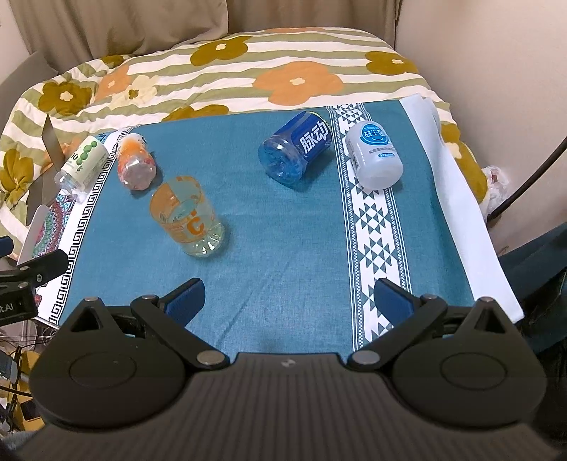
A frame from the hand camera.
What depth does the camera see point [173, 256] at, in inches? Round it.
about 12 inches
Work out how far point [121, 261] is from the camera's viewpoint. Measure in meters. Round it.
about 0.30 meters
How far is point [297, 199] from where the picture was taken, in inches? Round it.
about 13 inches
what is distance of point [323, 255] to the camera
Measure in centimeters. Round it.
about 29 centimeters
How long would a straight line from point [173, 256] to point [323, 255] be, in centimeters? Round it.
about 18 centimeters
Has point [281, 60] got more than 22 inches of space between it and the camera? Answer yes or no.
yes
